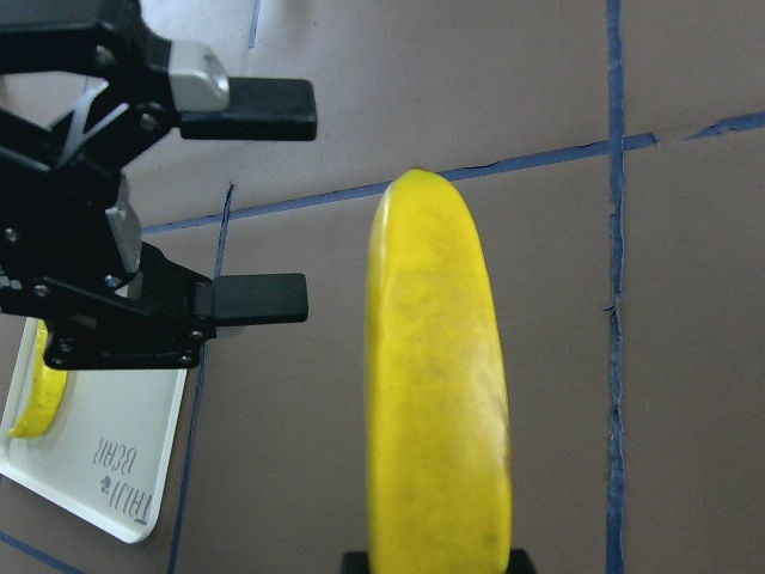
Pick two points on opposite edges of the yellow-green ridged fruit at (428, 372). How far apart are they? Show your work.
Real span ≈ 3.0 cm
Edge pixels: (365, 373), (503, 371)
Span in the image = √((503 - 365)² + (373 - 371)²) = 138 px
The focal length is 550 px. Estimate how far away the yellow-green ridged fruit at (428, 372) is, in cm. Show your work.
Distance from the camera = focal length × real span / span in the image = 550 × 3.0 / 138 = 12.0 cm
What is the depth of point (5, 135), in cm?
18.5
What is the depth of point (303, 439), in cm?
46.8
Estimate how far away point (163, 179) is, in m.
0.685
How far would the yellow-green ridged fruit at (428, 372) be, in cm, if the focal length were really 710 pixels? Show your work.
Distance from the camera = focal length × real span / span in the image = 710 × 3.0 / 138 = 15.4 cm
